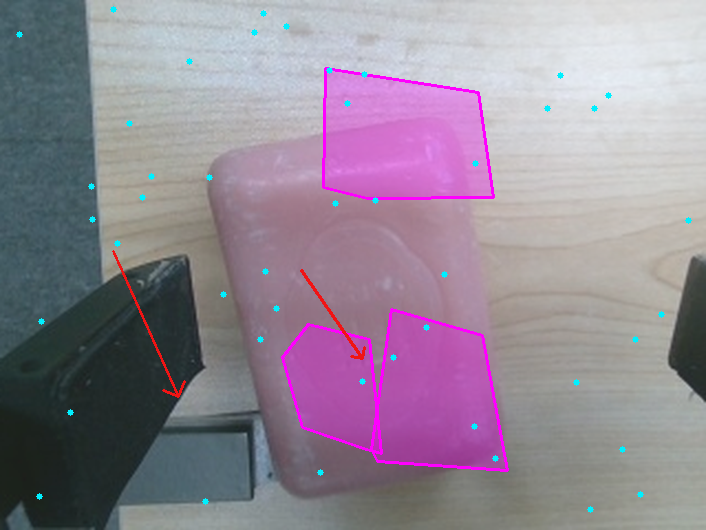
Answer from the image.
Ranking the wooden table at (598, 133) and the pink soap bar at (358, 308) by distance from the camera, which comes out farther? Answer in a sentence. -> For the wooden table at (598, 133) versus the pink soap bar at (358, 308), the deeper object is the wooden table.
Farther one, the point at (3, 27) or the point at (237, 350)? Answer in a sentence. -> Given the point at (3, 27) and the point at (237, 350), the farther one from the lens is the point at (3, 27).
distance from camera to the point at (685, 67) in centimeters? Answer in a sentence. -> From the viewpoint of this photo, the point at (685, 67) is 11.9 cm away.
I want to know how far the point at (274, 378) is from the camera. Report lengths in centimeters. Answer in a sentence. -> Judging by eye, the point at (274, 378) is 9.8 cm from the camera.
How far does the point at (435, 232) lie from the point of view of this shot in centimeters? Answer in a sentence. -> From where the picture was taken, the point at (435, 232) is about 9.4 cm away.
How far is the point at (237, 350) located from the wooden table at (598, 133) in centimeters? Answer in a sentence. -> A string stretched from the point at (237, 350) to the wooden table at (598, 133) would measure 11.1 cm.
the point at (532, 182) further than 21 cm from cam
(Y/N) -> N.
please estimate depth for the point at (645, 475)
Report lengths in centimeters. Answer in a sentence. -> The point at (645, 475) has a depth from the camera of 13.5 cm.
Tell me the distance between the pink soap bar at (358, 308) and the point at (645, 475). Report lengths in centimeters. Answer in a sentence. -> As the crow flies, the pink soap bar at (358, 308) to the point at (645, 475) is 10.8 cm.
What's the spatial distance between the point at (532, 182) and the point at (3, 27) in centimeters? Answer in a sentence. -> The point at (3, 27) lies at a distance from the point at (532, 182) of about 85.5 cm.
